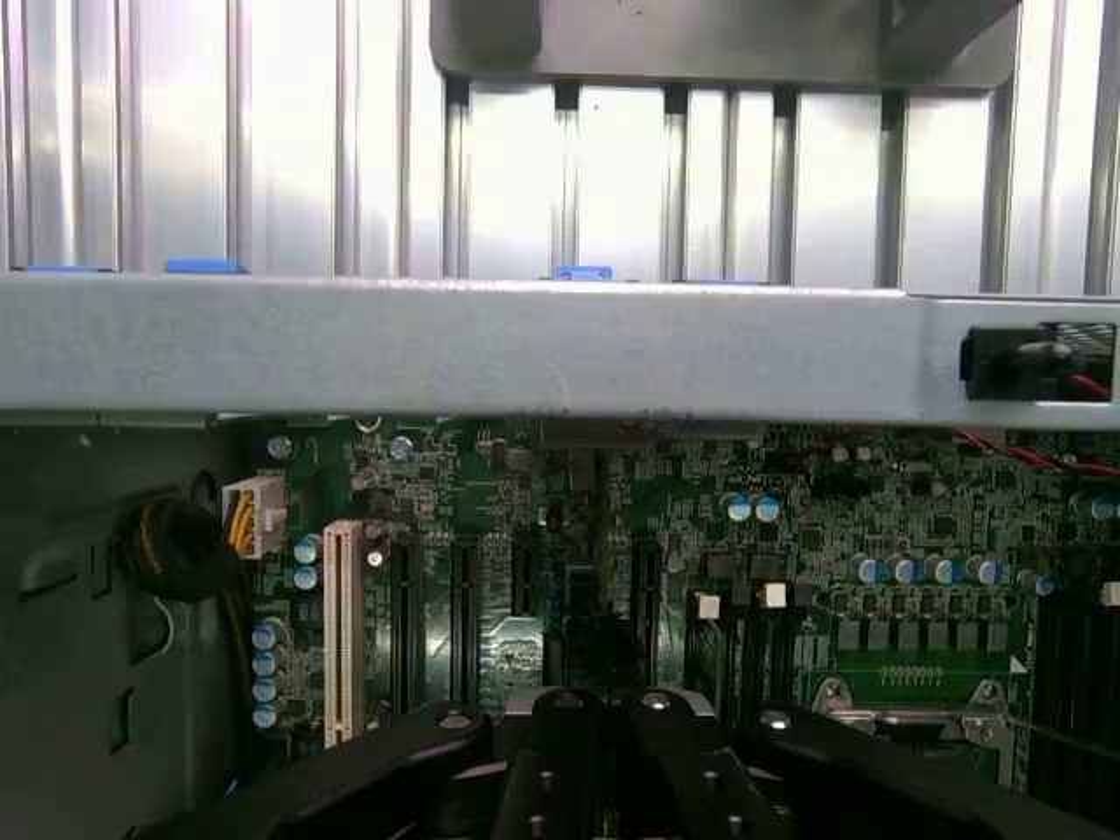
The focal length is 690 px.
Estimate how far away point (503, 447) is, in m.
0.235
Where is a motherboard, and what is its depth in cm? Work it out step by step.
Pixel: (861, 576)
Edge pixels: (253, 584), (1038, 610)
Size in pixels = √((1038 - 253)² + (610 - 584)²) = 785 px
Actual size ≈ 27.4 cm
Distance = focal length · actual size / size in pixels = 690 · 27.4 / 785 = 24.1 cm
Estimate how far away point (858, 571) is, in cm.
23.2
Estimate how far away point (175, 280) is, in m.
0.082
